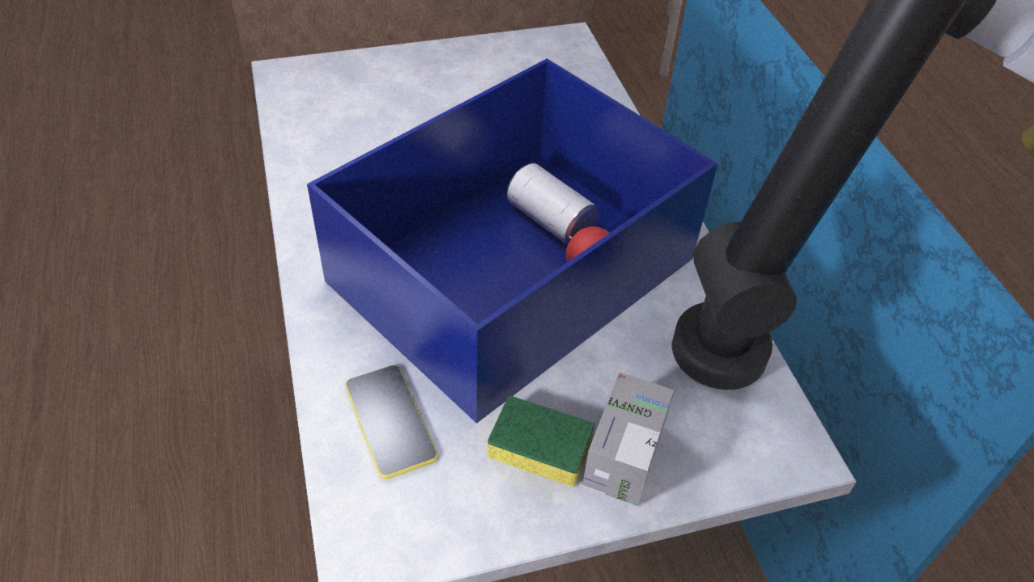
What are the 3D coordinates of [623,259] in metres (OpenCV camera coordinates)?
(0.127, -0.037, 1.060)

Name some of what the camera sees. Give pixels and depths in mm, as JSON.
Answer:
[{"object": "can", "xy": [551, 202], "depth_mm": 1197}, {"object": "sponge", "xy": [540, 440], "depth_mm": 978}]

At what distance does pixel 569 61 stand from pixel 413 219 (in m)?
0.492

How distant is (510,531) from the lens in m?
0.942

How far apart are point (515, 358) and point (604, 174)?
0.374 m

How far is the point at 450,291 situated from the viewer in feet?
3.815

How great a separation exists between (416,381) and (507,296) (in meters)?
0.175

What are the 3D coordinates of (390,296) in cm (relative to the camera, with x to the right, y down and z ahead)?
(-14.7, 0.6, 102.8)

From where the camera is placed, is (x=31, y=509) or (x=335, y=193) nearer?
(x=335, y=193)

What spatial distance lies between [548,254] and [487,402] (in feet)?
0.906

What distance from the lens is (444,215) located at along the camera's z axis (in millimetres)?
1259

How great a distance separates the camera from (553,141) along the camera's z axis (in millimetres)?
1311

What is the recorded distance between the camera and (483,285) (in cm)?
117.2

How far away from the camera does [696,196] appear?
3.633 feet

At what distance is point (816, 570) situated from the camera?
1.562 m

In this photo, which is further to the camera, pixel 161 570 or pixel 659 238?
pixel 161 570

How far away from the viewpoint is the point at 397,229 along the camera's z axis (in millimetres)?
1205

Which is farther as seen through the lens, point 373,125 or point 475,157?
point 373,125
